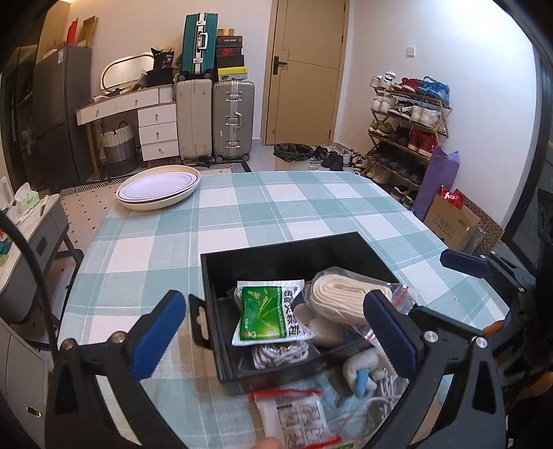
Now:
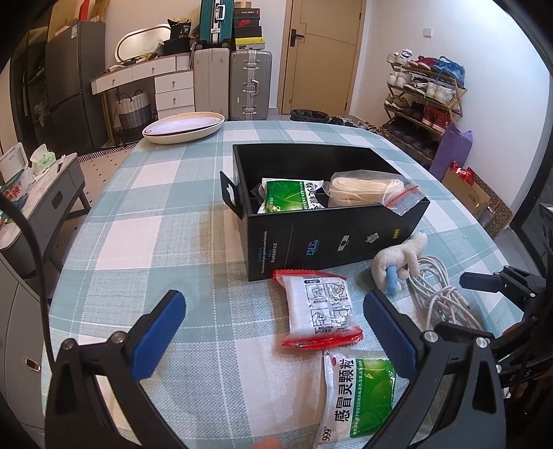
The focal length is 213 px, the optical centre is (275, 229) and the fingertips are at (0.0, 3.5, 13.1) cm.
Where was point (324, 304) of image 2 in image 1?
[297, 426]
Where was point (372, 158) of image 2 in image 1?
[358, 246]
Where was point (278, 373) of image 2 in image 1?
out of view
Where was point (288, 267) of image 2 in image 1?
[265, 388]
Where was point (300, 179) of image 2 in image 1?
[278, 280]
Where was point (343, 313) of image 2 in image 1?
[315, 432]
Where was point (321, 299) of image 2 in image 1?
[294, 423]
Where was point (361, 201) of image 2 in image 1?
[342, 319]
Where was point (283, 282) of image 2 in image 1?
[258, 407]
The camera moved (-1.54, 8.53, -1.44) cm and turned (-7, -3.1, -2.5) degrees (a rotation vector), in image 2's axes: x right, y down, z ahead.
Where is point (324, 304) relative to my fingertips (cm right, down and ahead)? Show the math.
Same point in image 1: (297, 426)
Lens distortion: too large to triangulate
Depth ≈ 13.9 cm
Right of the camera ≈ 3.4 cm
Down from the camera ≈ 5.2 cm
From the fingertips = (right, down, depth) - fingertips = (3.4, 5.2, 13.9) - (0.0, 3.5, 13.1) = (3.4, 1.7, 0.8) cm
Between the fingers? no
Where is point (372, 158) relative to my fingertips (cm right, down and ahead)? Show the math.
Same point in image 1: (358, 246)
Lens distortion: too large to triangulate
Depth ≈ 24.0 cm
Right of the camera ≈ 12.4 cm
Down from the camera ≈ -9.1 cm
From the fingertips = (right, down, depth) - fingertips = (12.4, -9.1, 24.0) - (0.0, 3.5, 13.1) = (12.4, -12.6, 10.9) cm
Between the fingers? no
